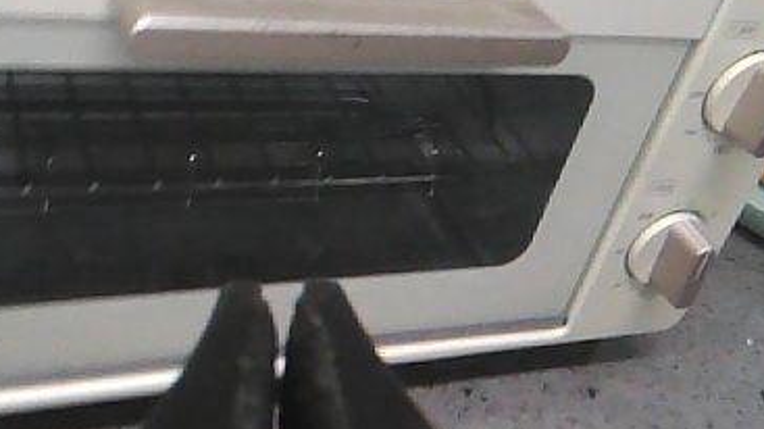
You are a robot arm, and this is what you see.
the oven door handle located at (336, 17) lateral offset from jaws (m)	right 0.016
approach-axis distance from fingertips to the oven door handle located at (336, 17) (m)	0.167
